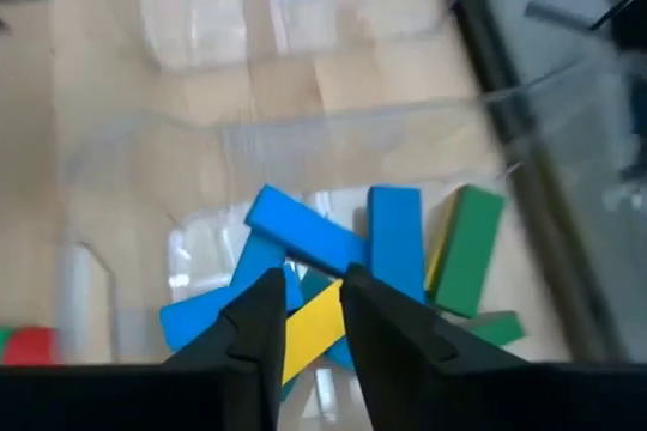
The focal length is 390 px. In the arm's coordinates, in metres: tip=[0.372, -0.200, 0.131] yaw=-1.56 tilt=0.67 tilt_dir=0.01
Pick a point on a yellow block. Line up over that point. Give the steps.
Yellow block: pixel (312, 329)
Where the gripper would land: (296, 310)
Error right in the picture ≈ 0.009 m
Error up in the picture ≈ -0.010 m
Picture right, in the arm's axes = (cos(yaw), sin(yaw)) = (cos(-1.56), sin(-1.56)) = (0.011, -1.000)
Picture up, in the arm's axes = (-sin(yaw), cos(yaw)) = (1.000, 0.011)
Move = error right · picture right + error up · picture up = 0.009 · (0.011, -1.000) + (-0.010) · (1.000, 0.011) = (-0.010, -0.009) m
Goal = tip + move = (0.372, -0.200) + (-0.010, -0.009) = (0.362, -0.209) m
Length of the move = √((-0.010)² + (-0.009)²) = 0.013 m
Already lined up (within 0.02 m)? 0.013 < 0.02, so yes
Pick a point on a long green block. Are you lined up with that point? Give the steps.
Long green block: pixel (466, 247)
Where the gripper would land: (296, 310)
Error right in the picture ≈ 0.098 m
Error up in the picture ≈ 0.035 m
Picture right, in the arm's axes = (cos(yaw), sin(yaw)) = (cos(-1.56), sin(-1.56)) = (0.011, -1.000)
Picture up, in the arm's axes = (-sin(yaw), cos(yaw)) = (1.000, 0.011)
Move = error right · picture right + error up · picture up = 0.098 · (0.011, -1.000) + 0.035 · (1.000, 0.011) = (0.036, -0.098) m
Goal = tip + move = (0.372, -0.200) + (0.036, -0.098) = (0.408, -0.298) m
Length of the move = √(0.036² + (-0.098)²) = 0.104 m
Lined up (within 0.02 m)? 0.104 ≥ 0.02, so no
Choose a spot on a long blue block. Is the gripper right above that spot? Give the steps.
Long blue block: pixel (306, 231)
Where the gripper would land: (296, 310)
Error right in the picture ≈ 0.006 m
Error up in the picture ≈ 0.044 m
Picture right, in the arm's axes = (cos(yaw), sin(yaw)) = (cos(-1.56), sin(-1.56)) = (0.011, -1.000)
Picture up, in the arm's axes = (-sin(yaw), cos(yaw)) = (1.000, 0.011)
Move = error right · picture right + error up · picture up = 0.006 · (0.011, -1.000) + 0.044 · (1.000, 0.011) = (0.044, -0.006) m
Goal = tip + move = (0.372, -0.200) + (0.044, -0.006) = (0.416, -0.206) m
Length of the move = √(0.044² + (-0.006)²) = 0.044 m
Lined up (within 0.02 m)? 0.044 ≥ 0.02, so no
